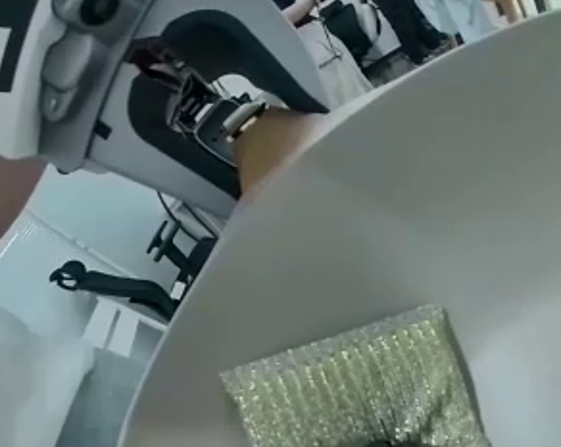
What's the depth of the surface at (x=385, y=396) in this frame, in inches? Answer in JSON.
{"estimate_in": 4.1}
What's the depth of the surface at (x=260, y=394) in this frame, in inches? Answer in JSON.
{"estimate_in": 4.9}
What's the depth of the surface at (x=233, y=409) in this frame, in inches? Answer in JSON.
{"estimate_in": 5.0}
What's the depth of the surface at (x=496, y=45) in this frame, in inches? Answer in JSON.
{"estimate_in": 3.7}
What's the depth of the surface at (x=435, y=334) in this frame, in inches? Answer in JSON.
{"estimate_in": 4.3}
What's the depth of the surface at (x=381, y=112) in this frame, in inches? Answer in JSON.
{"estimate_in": 4.7}
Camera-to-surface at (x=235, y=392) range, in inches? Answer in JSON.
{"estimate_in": 5.1}
